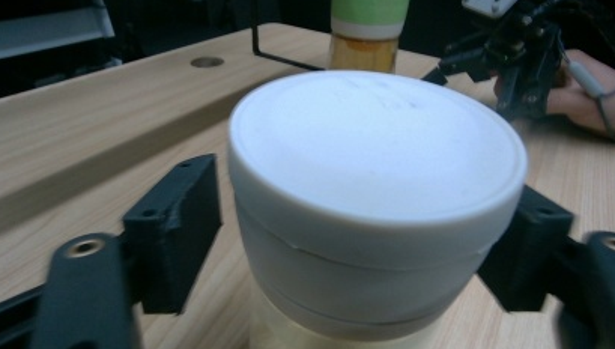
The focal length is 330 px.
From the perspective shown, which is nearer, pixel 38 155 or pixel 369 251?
pixel 369 251

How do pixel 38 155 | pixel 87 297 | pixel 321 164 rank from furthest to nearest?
pixel 38 155 → pixel 321 164 → pixel 87 297

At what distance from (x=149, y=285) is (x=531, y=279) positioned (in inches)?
3.61

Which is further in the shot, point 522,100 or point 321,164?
point 522,100

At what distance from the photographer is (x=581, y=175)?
0.309 metres

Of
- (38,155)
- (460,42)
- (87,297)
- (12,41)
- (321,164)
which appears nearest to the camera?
(87,297)

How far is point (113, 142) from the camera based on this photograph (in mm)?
309

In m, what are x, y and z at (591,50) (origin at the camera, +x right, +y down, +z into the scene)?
(0.308, -0.134, 0.354)

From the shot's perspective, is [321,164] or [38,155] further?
[38,155]

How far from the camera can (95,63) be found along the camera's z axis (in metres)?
1.894

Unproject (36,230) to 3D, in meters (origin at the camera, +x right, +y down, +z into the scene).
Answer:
(-0.185, 0.039, 0.219)

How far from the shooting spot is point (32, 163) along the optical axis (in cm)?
27.8

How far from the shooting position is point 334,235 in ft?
0.238

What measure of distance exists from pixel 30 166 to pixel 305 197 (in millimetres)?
312

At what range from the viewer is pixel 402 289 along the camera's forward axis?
3.21 inches

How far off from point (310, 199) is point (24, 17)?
2035mm

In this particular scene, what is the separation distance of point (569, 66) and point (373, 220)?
1.245 ft

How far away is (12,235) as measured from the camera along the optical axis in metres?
0.215

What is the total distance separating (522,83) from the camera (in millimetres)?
331

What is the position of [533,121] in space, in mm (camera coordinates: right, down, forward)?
(272, -64, 393)

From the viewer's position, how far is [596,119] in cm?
33.8

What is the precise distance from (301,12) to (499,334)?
0.785m

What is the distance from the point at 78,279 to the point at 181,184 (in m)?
0.031
